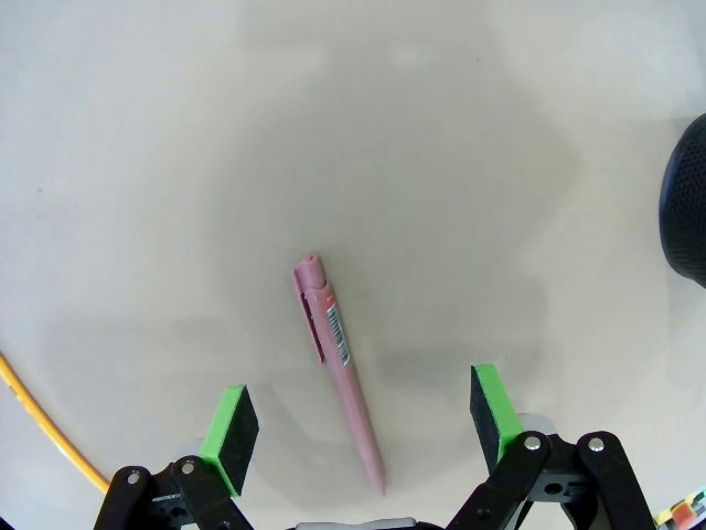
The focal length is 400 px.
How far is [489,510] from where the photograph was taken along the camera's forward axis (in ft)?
0.24

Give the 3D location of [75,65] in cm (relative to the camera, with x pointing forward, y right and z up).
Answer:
(10.7, -10.3, 7.6)

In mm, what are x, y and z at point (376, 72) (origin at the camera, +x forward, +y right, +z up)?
(115, 6, 63)

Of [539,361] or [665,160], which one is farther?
[539,361]

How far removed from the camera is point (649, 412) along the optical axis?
187mm

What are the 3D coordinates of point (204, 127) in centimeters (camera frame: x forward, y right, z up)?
(12.1, -5.0, 4.8)

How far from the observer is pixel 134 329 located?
0.15 metres

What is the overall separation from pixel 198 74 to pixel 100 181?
55 mm

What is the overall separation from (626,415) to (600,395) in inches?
1.40

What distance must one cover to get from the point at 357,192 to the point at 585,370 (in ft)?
0.45

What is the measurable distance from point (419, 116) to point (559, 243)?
0.07 m

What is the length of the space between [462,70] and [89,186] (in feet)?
0.46

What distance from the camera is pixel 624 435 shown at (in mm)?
195

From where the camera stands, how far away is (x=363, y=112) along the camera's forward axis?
12.1 centimetres

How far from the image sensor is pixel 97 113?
11.5cm

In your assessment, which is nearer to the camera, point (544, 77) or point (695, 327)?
point (544, 77)

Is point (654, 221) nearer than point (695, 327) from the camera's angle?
Yes

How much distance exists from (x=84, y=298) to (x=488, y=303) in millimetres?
171

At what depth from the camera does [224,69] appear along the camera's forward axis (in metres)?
0.11

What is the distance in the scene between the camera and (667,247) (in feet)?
0.46

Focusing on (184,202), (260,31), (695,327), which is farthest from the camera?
(695,327)

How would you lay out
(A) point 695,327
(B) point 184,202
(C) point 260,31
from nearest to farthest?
(C) point 260,31 → (B) point 184,202 → (A) point 695,327

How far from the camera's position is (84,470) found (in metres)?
0.19
